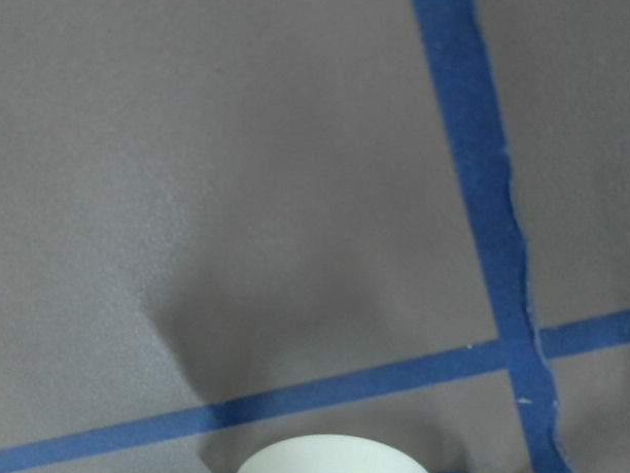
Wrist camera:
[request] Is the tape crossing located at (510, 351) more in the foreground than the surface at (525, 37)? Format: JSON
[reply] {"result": false}
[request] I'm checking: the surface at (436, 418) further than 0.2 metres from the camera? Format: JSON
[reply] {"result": false}
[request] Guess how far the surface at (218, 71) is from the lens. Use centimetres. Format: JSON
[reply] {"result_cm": 8.8}
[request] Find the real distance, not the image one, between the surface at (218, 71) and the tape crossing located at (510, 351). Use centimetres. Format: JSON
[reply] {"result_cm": 9.0}
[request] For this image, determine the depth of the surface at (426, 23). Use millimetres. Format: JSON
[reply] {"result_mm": 82}
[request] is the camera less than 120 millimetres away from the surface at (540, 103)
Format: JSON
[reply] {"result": true}
